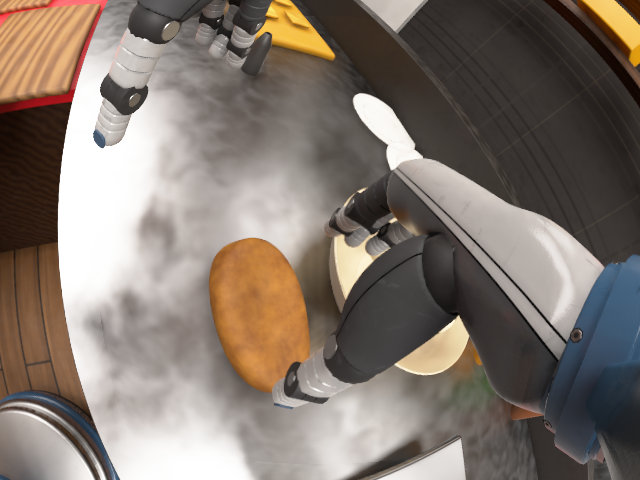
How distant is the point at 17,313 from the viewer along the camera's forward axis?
2.302 feet

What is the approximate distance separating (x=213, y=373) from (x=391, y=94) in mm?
1008

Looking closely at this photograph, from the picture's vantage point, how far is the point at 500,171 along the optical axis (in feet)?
2.402

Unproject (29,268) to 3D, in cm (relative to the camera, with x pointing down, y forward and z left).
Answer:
(12.9, 80.6, 131.2)

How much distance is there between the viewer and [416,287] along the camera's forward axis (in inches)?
3.83

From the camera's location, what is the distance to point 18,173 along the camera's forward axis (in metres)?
0.527

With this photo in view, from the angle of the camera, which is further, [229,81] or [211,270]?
[229,81]

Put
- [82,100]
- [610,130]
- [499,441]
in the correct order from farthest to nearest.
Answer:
[610,130] > [499,441] > [82,100]

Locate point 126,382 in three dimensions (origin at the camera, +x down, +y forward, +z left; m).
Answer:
(0.173, 0.260, 0.234)

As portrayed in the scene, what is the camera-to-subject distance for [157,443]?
24.4 cm

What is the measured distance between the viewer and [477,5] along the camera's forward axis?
128.2 centimetres

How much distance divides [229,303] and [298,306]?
0.093 meters

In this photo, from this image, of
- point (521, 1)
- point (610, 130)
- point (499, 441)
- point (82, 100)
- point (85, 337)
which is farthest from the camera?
point (521, 1)

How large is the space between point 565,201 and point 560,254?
5.850 ft

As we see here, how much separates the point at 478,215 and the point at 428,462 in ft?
1.627

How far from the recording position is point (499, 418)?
0.578 meters

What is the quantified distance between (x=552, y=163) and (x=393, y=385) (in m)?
1.607

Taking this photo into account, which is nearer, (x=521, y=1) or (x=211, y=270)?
(x=211, y=270)

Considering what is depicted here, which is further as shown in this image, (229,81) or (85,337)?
(229,81)

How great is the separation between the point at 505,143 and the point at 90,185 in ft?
6.364

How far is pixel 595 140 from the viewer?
0.985 metres

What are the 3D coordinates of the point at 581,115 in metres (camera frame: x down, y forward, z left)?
(-0.702, 1.016, -1.474)

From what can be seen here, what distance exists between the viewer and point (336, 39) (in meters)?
1.071
